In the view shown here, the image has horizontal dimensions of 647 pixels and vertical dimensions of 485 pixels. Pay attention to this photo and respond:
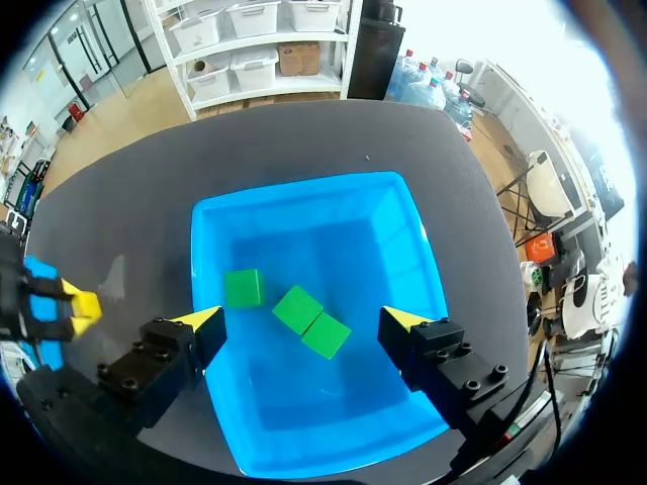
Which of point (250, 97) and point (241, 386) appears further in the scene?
point (250, 97)

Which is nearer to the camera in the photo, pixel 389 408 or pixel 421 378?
pixel 421 378

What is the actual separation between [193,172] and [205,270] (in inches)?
6.59

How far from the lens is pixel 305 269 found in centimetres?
19.9

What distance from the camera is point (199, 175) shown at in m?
0.240

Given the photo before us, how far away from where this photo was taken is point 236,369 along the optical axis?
0.479 ft

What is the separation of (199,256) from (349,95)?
1557mm

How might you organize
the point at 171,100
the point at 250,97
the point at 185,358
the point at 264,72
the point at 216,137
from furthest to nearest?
the point at 171,100 → the point at 250,97 → the point at 264,72 → the point at 216,137 → the point at 185,358

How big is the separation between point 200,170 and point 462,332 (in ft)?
0.985

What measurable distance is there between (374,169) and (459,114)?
1.239 m

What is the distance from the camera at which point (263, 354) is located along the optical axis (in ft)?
0.564

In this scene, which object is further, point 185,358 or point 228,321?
point 228,321

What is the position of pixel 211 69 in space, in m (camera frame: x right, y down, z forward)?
(-0.603, -1.018, 0.900)

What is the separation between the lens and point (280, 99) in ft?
4.233

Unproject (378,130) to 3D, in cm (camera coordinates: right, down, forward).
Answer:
(9.8, -15.1, 27.1)

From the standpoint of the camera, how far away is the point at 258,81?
1054mm

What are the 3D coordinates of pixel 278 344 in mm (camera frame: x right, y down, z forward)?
(-29, 99, 176)

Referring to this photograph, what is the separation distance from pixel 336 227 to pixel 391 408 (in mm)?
202

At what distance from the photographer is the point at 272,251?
0.667 ft

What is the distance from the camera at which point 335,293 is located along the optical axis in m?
0.192

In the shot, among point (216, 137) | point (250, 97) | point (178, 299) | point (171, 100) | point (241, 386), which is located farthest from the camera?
point (171, 100)

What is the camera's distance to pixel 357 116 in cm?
27.9

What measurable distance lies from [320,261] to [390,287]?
0.072 m
